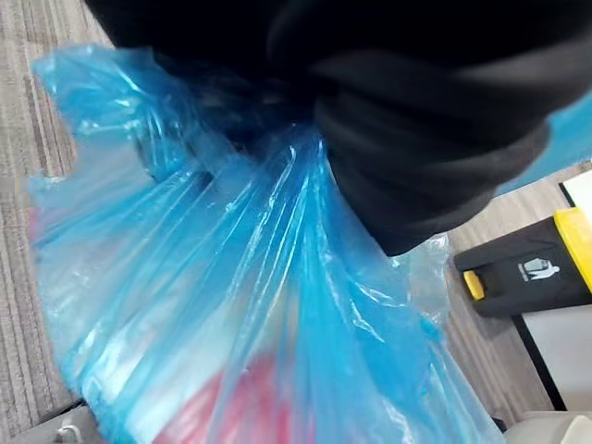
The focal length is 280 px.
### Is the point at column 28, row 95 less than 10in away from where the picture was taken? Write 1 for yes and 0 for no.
0

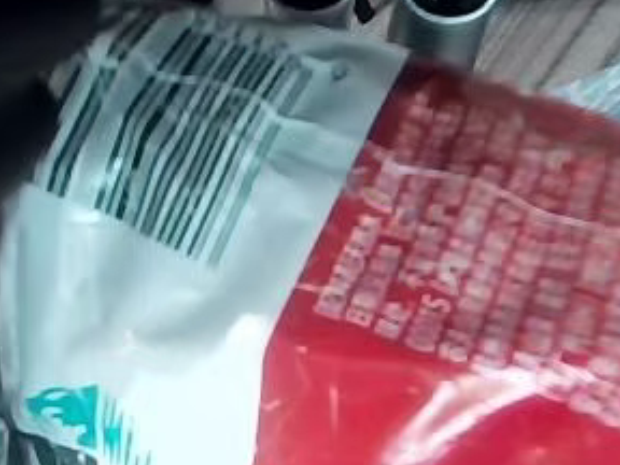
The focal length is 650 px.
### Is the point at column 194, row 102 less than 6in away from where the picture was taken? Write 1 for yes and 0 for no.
1

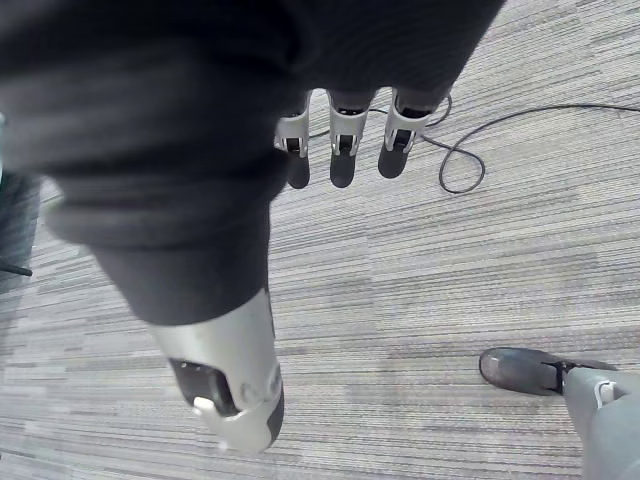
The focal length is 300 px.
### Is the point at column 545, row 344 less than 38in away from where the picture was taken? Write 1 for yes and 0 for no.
1

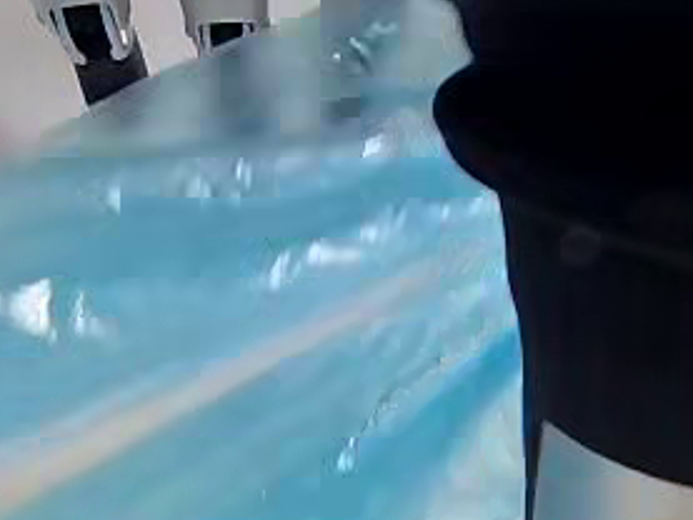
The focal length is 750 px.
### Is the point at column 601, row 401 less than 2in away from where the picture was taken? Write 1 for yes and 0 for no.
0

